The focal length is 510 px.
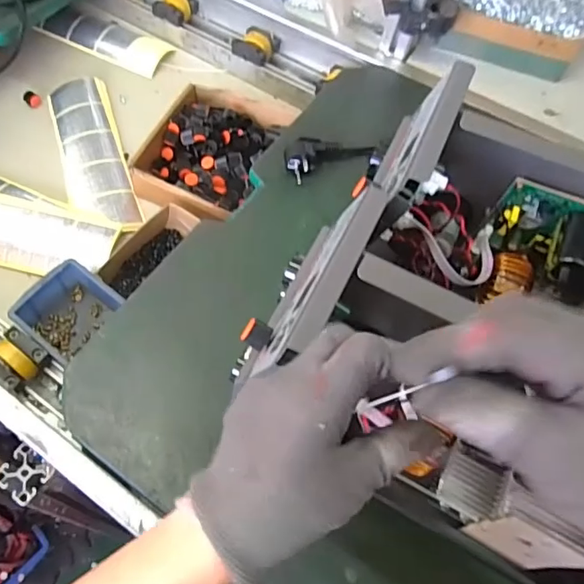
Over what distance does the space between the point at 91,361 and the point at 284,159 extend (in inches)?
12.09

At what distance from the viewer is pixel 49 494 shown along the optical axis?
0.45 metres

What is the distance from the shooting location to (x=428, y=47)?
0.75 m

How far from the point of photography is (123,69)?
772 mm

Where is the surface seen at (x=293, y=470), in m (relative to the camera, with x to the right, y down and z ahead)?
(-0.002, 0.081, 0.233)

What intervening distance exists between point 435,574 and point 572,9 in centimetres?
67.6

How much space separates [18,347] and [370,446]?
384 millimetres

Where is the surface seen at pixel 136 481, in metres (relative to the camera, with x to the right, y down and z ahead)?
(-0.132, 0.159, 0.410)

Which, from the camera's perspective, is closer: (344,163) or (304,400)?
(304,400)

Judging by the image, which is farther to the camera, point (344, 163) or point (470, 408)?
point (344, 163)

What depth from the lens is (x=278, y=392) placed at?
0.25 metres

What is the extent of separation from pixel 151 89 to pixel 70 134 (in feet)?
0.48

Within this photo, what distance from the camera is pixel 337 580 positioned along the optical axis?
407 mm

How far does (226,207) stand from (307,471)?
1.466 feet

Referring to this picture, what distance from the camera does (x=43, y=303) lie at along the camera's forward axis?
1.763 ft

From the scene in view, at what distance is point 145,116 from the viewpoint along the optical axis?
735 millimetres

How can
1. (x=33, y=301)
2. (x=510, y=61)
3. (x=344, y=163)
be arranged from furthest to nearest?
(x=510, y=61) > (x=344, y=163) > (x=33, y=301)

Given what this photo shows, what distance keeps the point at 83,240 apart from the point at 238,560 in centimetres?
46.4

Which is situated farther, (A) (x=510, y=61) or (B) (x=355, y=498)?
(A) (x=510, y=61)

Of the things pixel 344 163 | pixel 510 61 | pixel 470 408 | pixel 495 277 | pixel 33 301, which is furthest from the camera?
pixel 510 61

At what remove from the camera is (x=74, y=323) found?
21.88 inches

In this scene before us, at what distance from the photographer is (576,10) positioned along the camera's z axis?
2.301 ft

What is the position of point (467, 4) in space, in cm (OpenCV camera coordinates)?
(21.6, -36.9, 70.4)
